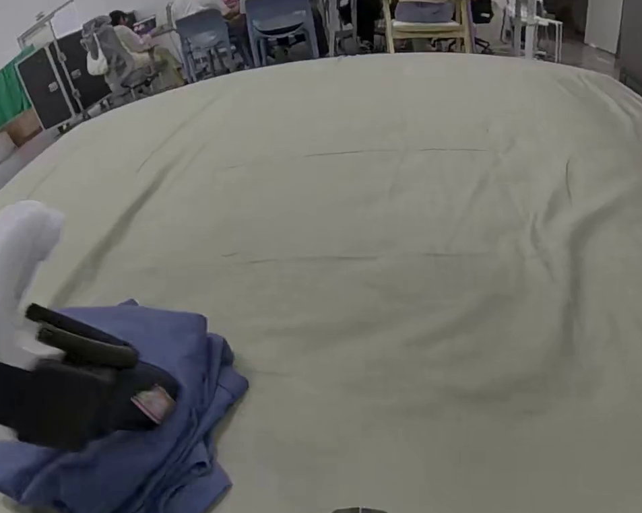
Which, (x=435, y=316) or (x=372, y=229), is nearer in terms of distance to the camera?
(x=435, y=316)

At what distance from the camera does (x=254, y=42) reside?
2.729 metres

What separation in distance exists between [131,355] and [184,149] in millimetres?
560

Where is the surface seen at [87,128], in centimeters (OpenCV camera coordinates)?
(-86.2, -52.2, 125.3)

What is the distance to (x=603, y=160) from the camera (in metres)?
0.442

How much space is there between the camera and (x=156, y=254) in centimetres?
42.0

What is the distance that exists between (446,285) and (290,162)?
0.311 m

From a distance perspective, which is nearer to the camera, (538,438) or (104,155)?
(538,438)

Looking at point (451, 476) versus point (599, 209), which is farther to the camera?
point (599, 209)

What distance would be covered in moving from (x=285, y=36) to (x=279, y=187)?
2838 millimetres

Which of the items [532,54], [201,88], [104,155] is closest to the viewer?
[104,155]

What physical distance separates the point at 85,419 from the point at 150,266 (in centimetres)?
25.6

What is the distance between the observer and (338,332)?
28.0 centimetres

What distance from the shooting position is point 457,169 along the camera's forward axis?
0.445 m

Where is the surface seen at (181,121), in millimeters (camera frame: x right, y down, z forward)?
(-325, -329, 854)

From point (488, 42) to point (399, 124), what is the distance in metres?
4.237

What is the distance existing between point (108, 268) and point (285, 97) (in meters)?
0.550

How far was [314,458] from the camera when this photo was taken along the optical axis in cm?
20.7

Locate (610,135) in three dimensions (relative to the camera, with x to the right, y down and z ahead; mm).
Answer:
(463, -236, 512)

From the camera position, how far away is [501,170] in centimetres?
43.4

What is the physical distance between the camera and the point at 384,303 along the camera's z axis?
295mm

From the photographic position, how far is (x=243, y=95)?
3.009 ft

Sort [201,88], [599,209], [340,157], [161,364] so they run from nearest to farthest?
[161,364]
[599,209]
[340,157]
[201,88]
